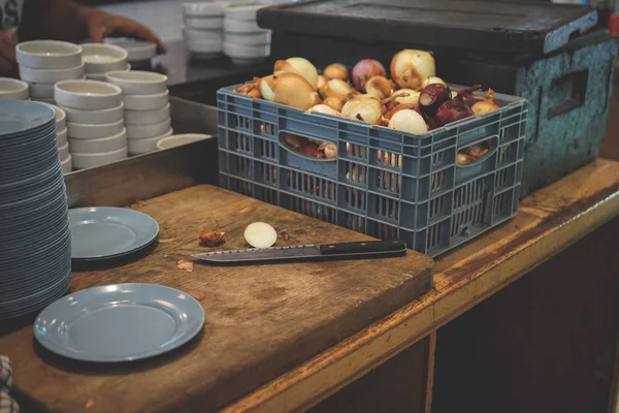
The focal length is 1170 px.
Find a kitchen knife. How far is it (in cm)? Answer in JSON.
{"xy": [306, 253], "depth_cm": 164.5}
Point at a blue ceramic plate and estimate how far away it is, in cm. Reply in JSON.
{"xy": [119, 323], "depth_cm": 146.2}
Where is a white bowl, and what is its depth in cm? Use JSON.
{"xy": [87, 94], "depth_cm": 187.3}
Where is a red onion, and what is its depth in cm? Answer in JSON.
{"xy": [454, 107], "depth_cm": 171.6}
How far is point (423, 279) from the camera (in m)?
1.624
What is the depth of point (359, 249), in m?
1.650
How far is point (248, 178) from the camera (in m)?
1.892
